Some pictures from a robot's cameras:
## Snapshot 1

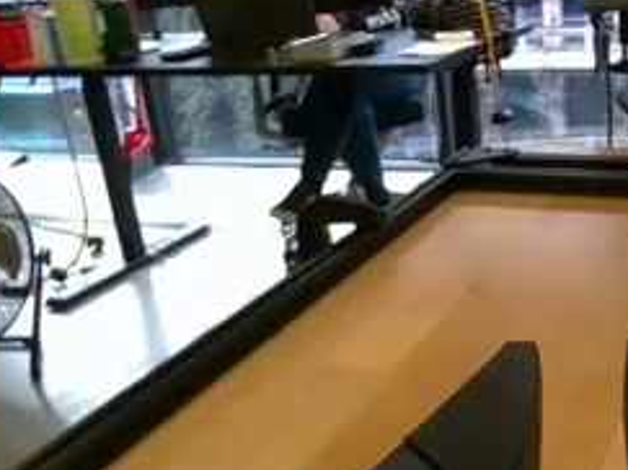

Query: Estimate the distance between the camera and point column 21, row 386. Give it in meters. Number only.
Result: 2.7
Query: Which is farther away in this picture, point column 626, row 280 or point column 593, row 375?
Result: point column 626, row 280
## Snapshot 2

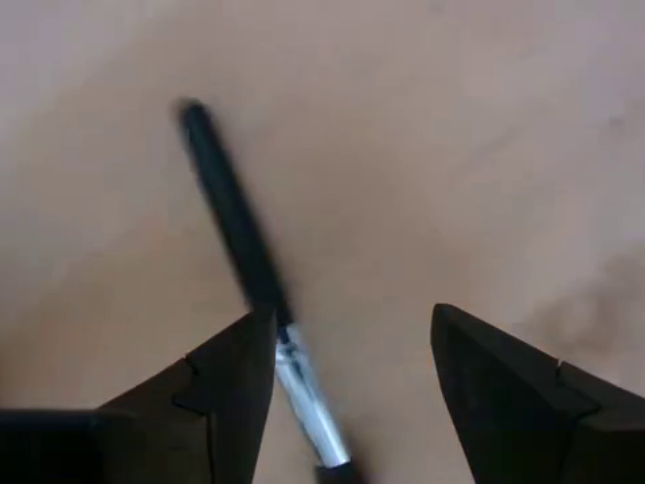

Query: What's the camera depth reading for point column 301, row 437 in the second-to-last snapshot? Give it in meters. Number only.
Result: 0.5
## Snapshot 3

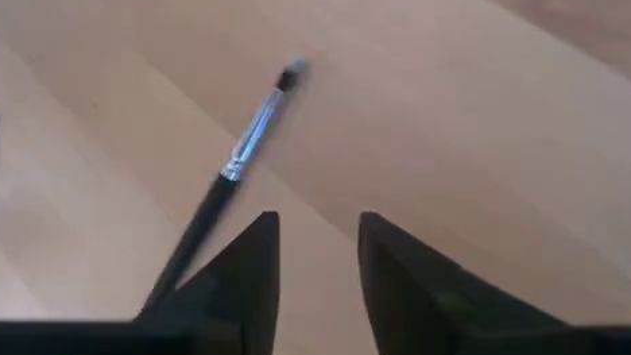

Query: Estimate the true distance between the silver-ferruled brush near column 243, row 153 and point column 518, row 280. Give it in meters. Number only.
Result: 0.1
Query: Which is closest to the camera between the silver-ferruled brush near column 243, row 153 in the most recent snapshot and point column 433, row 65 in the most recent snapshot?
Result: point column 433, row 65 in the most recent snapshot
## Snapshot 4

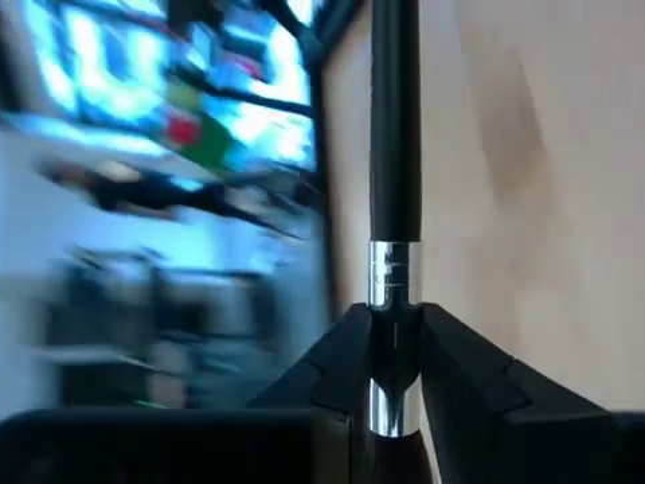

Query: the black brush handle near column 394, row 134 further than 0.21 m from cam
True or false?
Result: false
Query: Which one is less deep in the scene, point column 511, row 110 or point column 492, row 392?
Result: point column 492, row 392
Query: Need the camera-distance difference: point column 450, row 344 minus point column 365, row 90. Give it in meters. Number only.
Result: -0.4
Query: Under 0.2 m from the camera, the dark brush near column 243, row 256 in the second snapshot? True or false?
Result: true
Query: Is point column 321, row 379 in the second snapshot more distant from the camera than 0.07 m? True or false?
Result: true
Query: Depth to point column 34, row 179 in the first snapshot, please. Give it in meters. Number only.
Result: 4.5
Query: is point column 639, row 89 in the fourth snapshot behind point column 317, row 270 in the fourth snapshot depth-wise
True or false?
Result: false
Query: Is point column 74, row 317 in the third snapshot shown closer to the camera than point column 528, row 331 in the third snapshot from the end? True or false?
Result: false
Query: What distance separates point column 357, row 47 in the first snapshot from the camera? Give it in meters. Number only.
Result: 2.4
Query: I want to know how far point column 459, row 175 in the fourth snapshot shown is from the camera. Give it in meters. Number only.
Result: 0.3
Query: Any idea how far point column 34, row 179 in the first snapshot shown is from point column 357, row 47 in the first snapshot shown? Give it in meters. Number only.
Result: 2.5
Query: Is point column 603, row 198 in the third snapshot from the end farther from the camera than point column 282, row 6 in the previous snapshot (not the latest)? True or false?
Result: false
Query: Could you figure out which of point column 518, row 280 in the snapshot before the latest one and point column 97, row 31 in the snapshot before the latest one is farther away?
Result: point column 97, row 31 in the snapshot before the latest one
